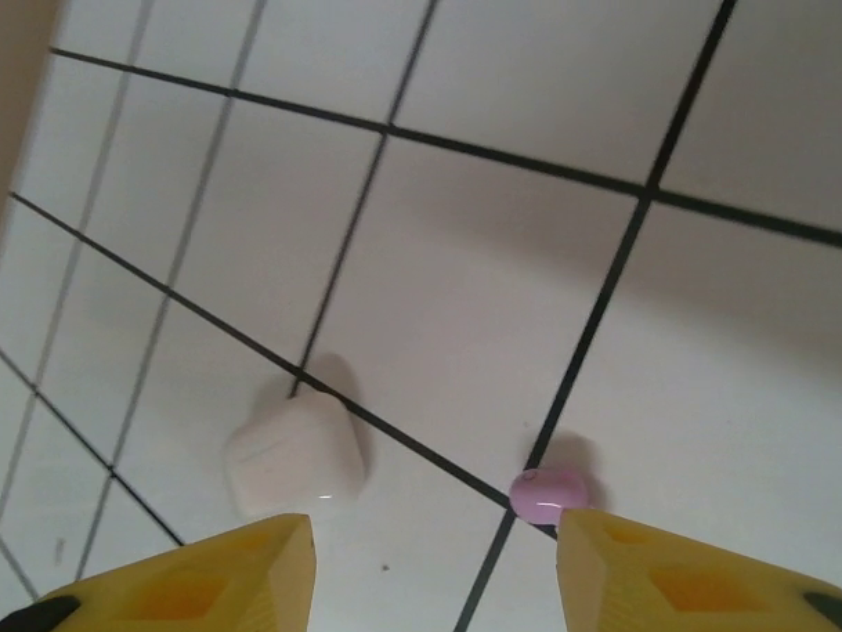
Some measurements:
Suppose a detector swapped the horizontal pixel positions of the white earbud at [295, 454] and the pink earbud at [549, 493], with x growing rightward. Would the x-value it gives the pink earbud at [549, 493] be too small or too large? too small
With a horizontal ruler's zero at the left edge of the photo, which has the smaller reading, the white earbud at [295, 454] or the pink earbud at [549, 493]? the white earbud
